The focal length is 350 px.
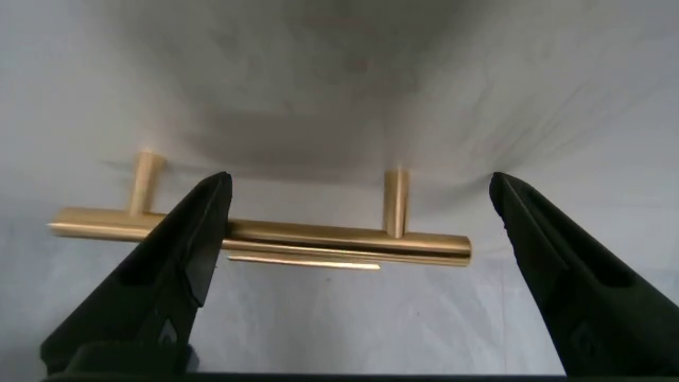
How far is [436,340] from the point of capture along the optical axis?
0.510 metres

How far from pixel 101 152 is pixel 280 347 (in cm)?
42.6

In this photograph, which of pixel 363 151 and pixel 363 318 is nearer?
pixel 363 151

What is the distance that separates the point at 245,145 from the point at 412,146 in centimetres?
6.4

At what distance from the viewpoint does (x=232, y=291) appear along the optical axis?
0.494 meters

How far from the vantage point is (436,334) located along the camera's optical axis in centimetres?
51.0

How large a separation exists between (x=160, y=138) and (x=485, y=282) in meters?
0.499

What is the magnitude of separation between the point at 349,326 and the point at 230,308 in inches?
6.82

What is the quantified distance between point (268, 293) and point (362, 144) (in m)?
0.418

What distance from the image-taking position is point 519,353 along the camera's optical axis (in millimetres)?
512

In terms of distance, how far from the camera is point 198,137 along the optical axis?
0.131 meters

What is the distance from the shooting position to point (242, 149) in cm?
13.7

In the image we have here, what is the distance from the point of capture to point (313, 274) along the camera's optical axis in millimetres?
499

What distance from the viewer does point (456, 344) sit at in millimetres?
510

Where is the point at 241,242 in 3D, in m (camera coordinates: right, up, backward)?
(-0.037, -0.020, -0.133)

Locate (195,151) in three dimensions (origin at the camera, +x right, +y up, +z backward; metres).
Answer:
(-0.058, 0.016, -0.142)

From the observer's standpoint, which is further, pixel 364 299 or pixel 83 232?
pixel 364 299

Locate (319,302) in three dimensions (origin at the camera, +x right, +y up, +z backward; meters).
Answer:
(-0.026, -0.164, -0.500)

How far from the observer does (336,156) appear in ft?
0.451

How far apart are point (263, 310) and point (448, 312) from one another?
0.271m

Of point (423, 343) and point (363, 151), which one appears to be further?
point (423, 343)
